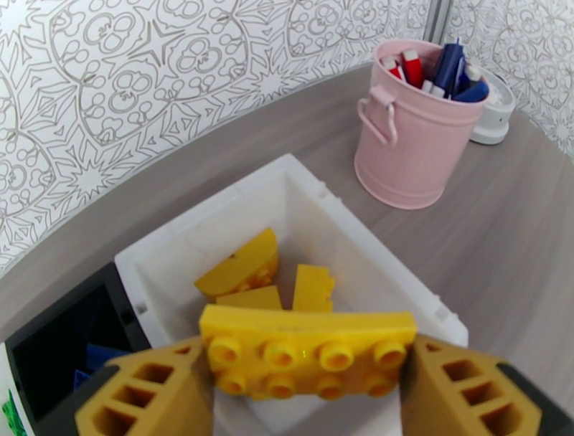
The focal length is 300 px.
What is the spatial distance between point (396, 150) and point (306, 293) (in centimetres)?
11.8

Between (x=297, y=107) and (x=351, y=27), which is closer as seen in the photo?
(x=297, y=107)

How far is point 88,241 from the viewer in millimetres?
226

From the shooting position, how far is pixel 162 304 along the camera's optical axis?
0.14m

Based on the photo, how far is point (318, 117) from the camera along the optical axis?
31.8cm

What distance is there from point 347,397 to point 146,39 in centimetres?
33.1

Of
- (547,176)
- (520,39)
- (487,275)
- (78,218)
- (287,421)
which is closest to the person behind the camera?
(287,421)

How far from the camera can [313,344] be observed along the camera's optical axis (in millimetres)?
78

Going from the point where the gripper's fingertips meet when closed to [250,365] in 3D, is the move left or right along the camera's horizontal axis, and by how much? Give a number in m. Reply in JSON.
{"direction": "left", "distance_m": 0.018}

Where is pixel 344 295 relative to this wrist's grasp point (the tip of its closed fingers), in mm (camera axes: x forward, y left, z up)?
(110, -27, -12)

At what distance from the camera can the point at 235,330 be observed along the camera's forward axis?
0.255ft

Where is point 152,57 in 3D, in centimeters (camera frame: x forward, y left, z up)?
(22.8, 14.1, 14.3)

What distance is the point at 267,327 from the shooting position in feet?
0.26

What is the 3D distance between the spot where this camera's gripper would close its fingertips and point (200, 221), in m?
0.09

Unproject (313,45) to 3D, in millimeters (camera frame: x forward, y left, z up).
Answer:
(344, -16, 209)

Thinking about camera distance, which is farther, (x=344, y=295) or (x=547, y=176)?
(x=547, y=176)

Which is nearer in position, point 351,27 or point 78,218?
point 78,218

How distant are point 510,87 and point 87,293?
61.8 cm

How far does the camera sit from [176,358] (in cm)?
7.0

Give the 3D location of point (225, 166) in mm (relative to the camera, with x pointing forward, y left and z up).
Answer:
(276, 71, 39)

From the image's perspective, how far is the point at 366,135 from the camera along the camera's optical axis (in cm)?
23.2

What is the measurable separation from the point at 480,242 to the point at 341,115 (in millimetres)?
198

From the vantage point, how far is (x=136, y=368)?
62mm

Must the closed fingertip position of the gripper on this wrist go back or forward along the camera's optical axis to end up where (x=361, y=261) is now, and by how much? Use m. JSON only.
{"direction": "forward", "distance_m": 0.063}

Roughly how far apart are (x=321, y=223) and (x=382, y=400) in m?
0.13

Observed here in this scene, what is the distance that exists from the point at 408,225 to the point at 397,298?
0.11 m

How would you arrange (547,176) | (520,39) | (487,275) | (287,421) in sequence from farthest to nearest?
(520,39)
(547,176)
(487,275)
(287,421)
